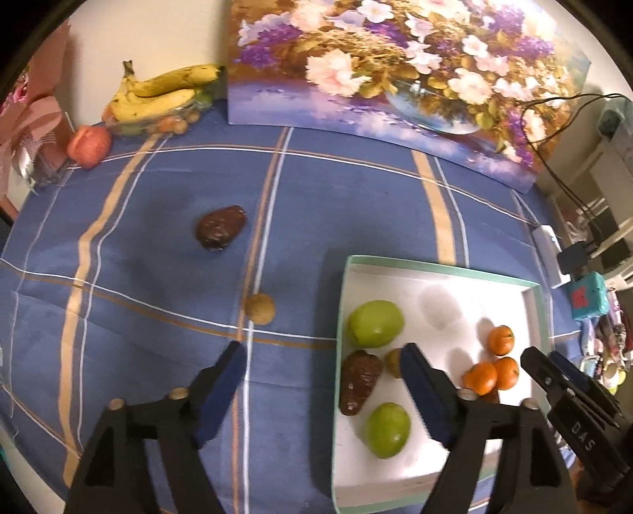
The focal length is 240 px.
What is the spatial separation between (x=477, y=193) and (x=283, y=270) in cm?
33.2

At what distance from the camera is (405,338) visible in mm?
216

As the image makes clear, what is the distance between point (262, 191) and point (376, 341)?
7.75 inches

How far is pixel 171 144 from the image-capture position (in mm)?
274

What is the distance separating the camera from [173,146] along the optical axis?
273 millimetres

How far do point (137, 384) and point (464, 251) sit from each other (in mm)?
388

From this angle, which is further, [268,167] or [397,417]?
[268,167]

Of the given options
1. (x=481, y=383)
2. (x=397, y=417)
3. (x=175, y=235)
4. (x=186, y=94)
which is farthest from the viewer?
(x=186, y=94)

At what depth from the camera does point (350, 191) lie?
0.27 m

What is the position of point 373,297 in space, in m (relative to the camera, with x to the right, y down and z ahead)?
(0.051, 0.019, 0.227)

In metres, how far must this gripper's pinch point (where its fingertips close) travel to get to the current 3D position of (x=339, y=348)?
0.06

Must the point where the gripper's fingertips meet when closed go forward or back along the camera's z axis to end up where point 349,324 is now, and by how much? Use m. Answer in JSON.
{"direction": "forward", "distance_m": 0.058}

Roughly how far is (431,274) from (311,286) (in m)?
0.12

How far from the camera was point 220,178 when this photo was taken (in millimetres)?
256

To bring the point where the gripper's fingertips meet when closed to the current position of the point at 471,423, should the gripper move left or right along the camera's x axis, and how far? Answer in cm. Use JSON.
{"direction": "right", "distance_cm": 4.9}

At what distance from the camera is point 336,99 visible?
27.4 cm

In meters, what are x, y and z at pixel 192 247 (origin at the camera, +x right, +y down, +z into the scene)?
(-0.129, -0.031, 0.221)

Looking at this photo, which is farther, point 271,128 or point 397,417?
point 271,128

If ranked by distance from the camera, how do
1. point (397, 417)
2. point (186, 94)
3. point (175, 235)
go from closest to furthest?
point (397, 417)
point (175, 235)
point (186, 94)

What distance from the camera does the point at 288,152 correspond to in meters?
0.28

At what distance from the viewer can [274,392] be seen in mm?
186

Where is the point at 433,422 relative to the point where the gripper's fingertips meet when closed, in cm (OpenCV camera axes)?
(4.2, 1.8, -6.0)

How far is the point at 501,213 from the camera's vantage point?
0.32 metres

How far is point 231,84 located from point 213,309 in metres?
0.31

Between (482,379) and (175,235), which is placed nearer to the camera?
(482,379)

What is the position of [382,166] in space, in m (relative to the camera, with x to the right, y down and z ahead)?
(0.085, -0.152, 0.299)

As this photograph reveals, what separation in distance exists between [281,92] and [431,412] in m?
0.38
